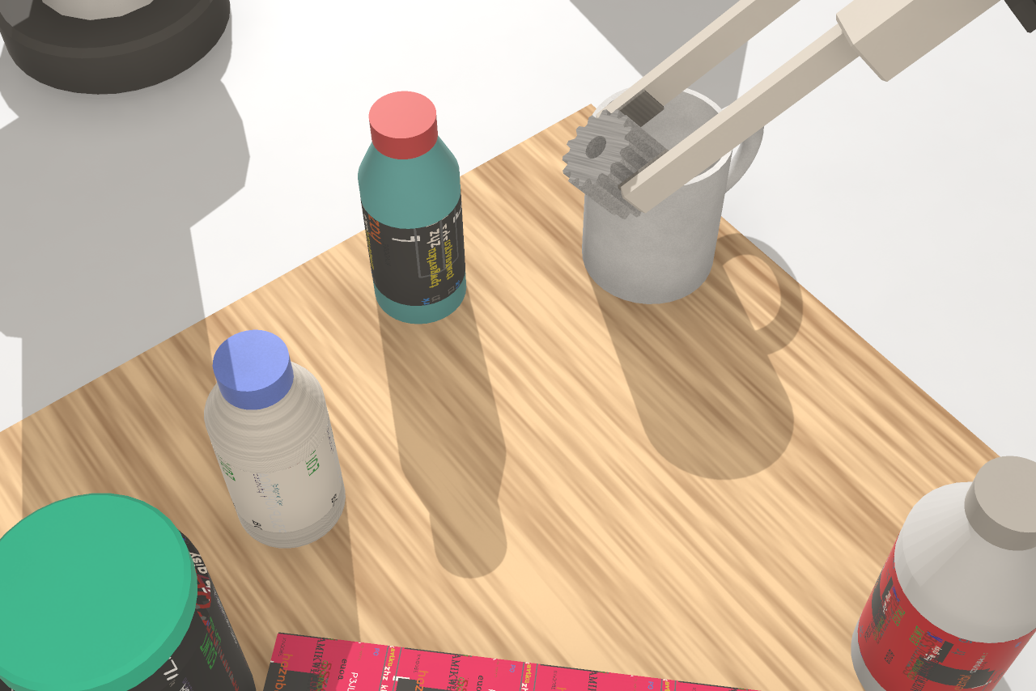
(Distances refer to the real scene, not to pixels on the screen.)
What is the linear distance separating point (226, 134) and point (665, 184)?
1.328 ft

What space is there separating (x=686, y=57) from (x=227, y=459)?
9.93 inches

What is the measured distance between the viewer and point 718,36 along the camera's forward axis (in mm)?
420

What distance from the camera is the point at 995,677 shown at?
0.513m

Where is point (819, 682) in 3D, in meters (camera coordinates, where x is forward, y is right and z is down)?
(0.557, 0.127, 0.142)

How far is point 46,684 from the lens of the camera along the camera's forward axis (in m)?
0.428

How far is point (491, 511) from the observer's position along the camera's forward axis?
23.88 inches

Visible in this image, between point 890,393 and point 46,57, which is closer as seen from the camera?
point 890,393

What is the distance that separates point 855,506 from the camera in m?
0.607

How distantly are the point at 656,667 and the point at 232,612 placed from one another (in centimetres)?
18.5

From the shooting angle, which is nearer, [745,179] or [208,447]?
[208,447]

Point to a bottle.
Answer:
[412,211]

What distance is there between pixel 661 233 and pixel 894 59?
0.259 metres

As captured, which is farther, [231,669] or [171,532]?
[231,669]

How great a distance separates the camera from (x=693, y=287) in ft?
2.227

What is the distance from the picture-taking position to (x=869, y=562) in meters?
0.590

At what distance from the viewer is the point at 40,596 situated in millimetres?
446

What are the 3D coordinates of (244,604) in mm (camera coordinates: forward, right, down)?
(580, -120, 113)
